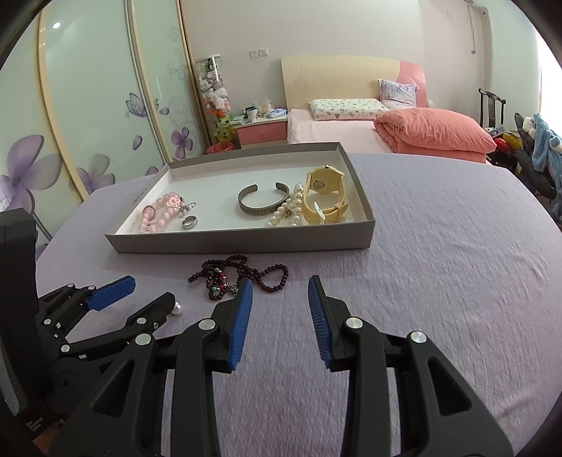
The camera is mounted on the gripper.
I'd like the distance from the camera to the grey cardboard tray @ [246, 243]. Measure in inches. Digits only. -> 7.8
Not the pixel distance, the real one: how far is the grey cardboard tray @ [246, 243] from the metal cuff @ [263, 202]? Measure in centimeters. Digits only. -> 8.7
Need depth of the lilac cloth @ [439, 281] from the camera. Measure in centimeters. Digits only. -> 15.2
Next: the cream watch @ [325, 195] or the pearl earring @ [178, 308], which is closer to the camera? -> pearl earring
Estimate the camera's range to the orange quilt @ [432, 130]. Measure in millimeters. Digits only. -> 799
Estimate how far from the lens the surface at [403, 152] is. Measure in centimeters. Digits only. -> 95.3
